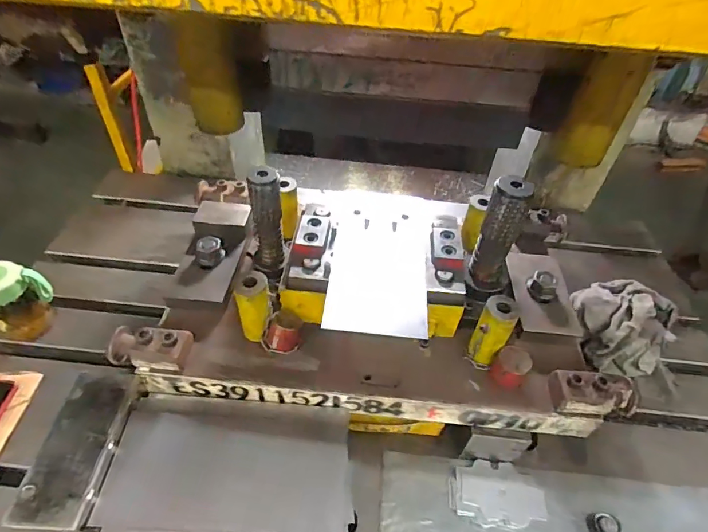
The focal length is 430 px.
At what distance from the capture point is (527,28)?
0.118 m

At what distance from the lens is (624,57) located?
11.30 inches

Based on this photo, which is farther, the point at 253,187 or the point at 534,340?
the point at 534,340

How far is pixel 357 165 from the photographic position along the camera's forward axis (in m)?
1.527

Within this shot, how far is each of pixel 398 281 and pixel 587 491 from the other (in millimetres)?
393

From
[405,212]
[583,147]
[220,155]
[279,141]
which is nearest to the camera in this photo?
[583,147]

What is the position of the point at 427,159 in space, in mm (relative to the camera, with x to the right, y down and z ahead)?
(337, -490, 1995)

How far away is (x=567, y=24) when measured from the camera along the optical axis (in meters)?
0.117

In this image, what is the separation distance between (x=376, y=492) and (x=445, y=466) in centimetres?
10.6

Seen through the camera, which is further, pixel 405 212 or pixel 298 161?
pixel 298 161

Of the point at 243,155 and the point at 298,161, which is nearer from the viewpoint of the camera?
the point at 243,155

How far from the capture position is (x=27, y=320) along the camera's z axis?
0.714 m

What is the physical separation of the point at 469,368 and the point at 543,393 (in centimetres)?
9.2

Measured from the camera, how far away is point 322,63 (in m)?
0.351

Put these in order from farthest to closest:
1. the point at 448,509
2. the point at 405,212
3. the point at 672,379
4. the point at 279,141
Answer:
the point at 279,141 > the point at 672,379 > the point at 405,212 > the point at 448,509

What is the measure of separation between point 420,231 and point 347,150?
1540 millimetres

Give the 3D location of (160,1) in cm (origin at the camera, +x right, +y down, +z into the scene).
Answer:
(-5.4, -7.4, 12.1)

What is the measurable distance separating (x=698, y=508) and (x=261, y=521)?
57.4 centimetres

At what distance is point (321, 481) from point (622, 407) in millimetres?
367

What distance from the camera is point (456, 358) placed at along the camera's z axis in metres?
0.565

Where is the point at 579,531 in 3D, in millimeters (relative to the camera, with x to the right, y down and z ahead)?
(286, 336, 548)

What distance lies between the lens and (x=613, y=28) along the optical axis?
4.56 inches

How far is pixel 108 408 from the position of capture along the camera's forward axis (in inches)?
19.59
